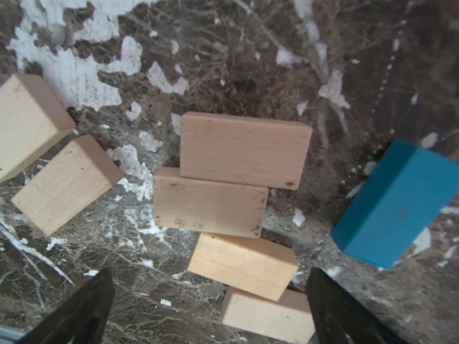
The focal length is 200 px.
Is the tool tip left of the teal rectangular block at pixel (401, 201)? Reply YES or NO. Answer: YES.
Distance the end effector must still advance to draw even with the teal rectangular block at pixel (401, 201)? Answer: 0.017 metres.
